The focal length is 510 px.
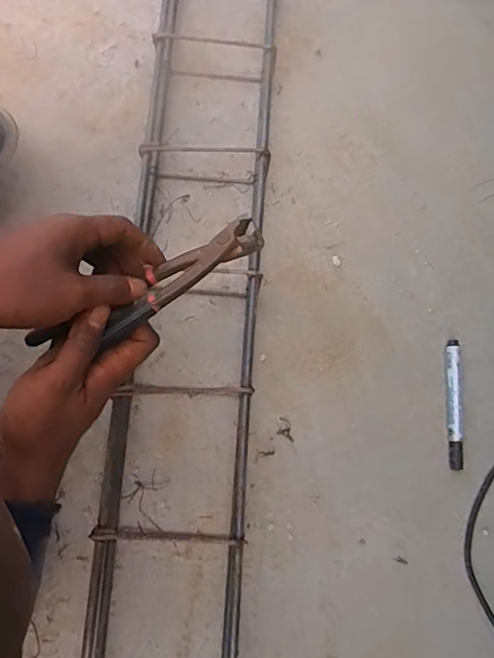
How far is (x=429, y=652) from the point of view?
1.809 feet

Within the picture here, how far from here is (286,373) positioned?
0.58 metres

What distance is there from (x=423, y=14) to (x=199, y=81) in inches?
12.78

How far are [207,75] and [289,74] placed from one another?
107 millimetres

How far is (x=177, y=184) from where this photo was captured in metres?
0.63

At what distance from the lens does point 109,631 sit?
1.692 ft

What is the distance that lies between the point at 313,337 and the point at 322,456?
0.13 meters

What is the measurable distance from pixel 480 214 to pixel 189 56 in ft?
1.39

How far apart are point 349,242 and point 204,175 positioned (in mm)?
198

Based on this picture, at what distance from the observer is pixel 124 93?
0.66 metres

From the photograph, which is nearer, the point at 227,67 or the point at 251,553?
the point at 251,553

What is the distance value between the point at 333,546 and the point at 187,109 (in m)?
0.55

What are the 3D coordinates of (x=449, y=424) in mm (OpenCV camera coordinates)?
(225, 106, 565)

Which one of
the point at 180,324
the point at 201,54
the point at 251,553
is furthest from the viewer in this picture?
the point at 201,54

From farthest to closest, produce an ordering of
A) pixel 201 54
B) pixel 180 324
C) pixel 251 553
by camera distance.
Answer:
pixel 201 54 > pixel 180 324 > pixel 251 553

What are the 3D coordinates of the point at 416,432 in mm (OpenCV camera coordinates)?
(191, 116, 572)

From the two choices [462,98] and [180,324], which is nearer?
[180,324]

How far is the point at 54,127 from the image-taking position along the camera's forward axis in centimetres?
64.5

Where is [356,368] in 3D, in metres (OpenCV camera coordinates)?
(0.125, 0.046, 0.584)

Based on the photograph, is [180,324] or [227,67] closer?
[180,324]

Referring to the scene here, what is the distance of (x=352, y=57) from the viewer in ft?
2.22

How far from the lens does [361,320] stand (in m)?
0.60

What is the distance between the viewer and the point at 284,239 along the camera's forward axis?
2.021 feet
